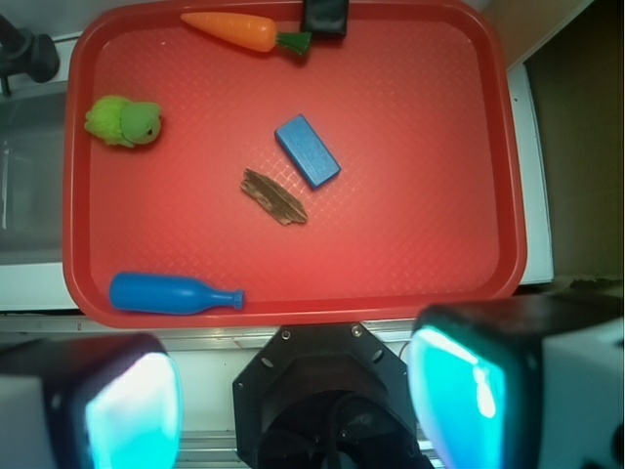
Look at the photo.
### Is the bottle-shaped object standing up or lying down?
It is lying on its side.

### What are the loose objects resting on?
A red plastic tray

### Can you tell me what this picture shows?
A red tray seen from above holds a toy carrot, a green toy animal, a blue block, a brown piece that looks like wood or bark, a blue bottle-shaped object and a black object at the top edge, with gripper parts along the bottom.

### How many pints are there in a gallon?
There are eight pints in a gallon.

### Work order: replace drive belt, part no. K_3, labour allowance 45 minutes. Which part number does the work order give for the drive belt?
K_3

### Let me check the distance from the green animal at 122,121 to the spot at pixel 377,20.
~24.8 cm

